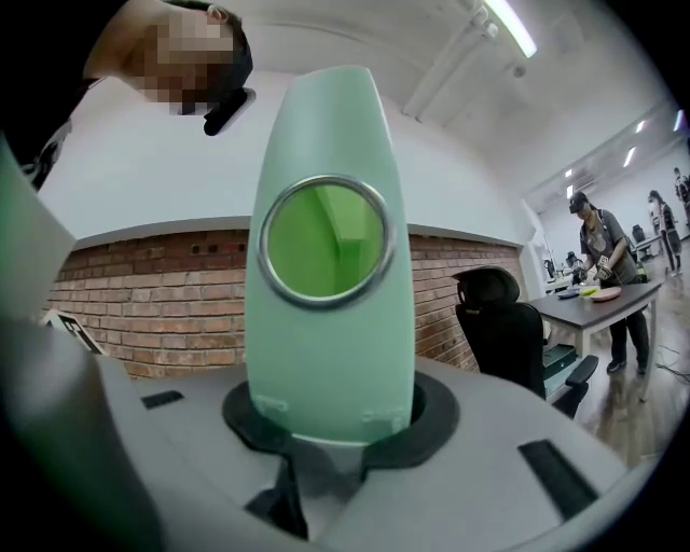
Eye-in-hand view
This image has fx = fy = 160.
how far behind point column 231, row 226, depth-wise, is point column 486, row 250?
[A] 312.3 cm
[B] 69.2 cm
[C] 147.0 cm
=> [B]
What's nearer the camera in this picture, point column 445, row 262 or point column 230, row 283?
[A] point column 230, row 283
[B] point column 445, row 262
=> [A]
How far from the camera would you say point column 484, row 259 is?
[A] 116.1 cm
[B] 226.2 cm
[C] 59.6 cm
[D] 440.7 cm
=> [A]
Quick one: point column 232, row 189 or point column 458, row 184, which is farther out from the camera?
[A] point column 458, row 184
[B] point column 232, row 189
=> [A]
